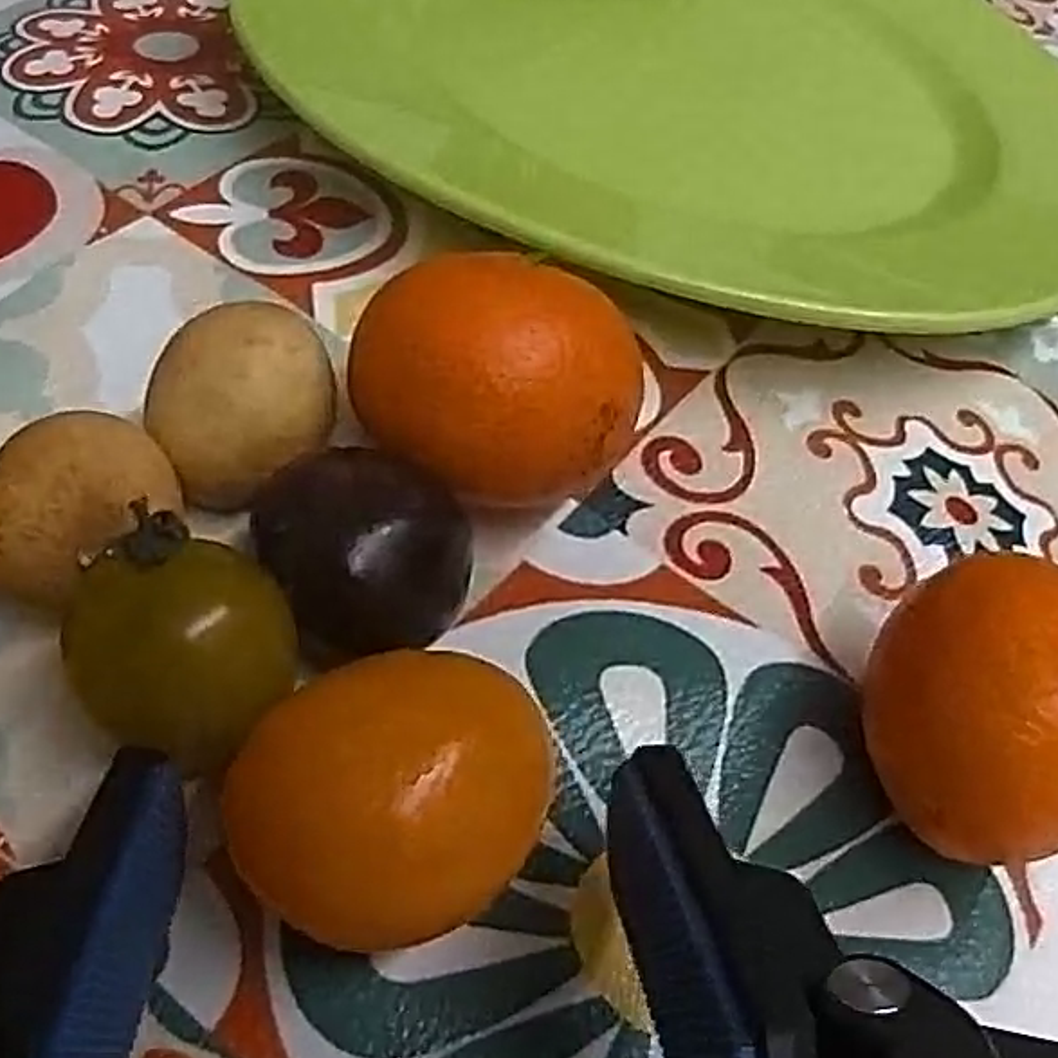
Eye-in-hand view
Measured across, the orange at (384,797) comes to 0.036 meters.
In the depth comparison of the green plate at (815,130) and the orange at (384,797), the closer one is the orange.
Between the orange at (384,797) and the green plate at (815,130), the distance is 0.199 meters.
